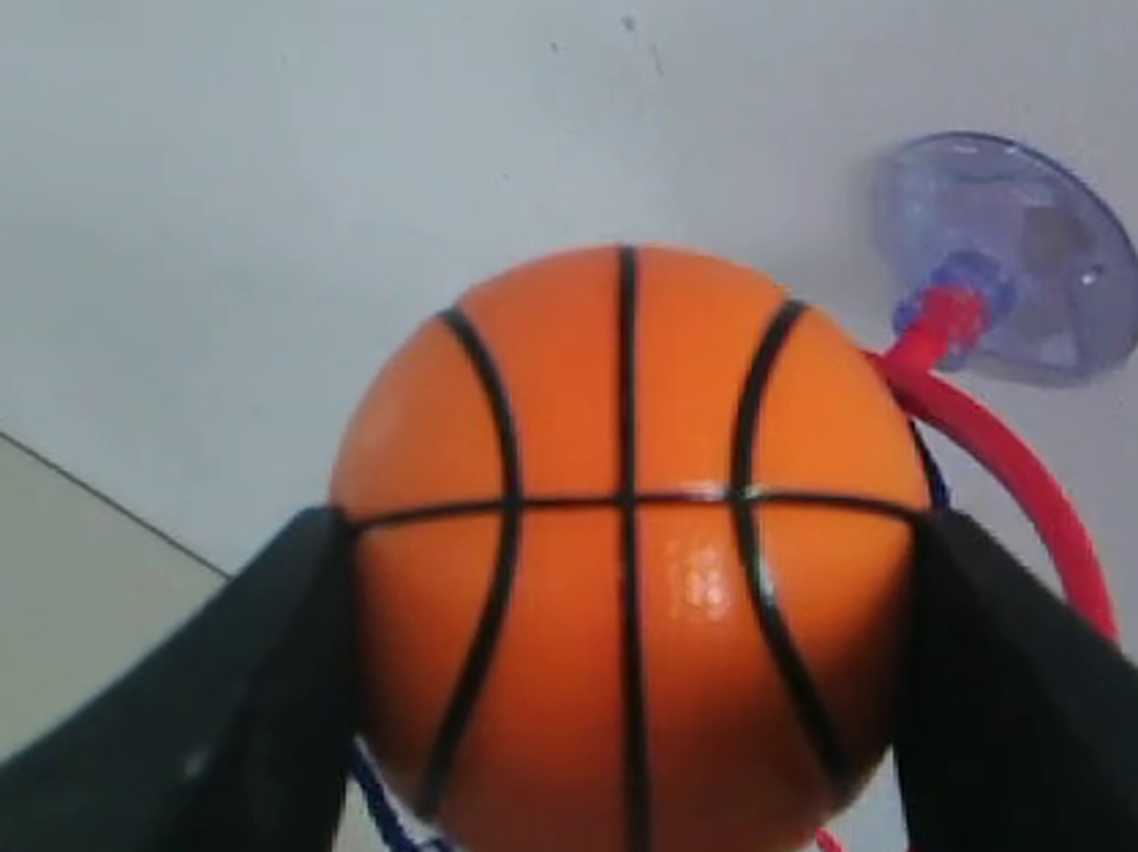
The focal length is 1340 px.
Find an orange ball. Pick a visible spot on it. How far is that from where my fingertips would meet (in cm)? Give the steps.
Where the fingertips would meet: pixel (632, 606), depth ~ 12.0 cm
Orange ball: pixel (632, 494), depth ~ 10.2 cm
Ahead = object depth - fingertip depth = 10.2 - 12.0 = -1.8 cm
Right of the fingertips ~ 0.0 cm
Down from the fingertips ~ -1.3 cm
Total distance = sqrt(ahead**2 + right**2 + down**2) = sqrt((-1.8)**2 + 0.0**2 + (-1.3)**2) = 2.2 cm
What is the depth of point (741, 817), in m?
0.104
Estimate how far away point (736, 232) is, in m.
0.221
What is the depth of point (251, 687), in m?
0.085
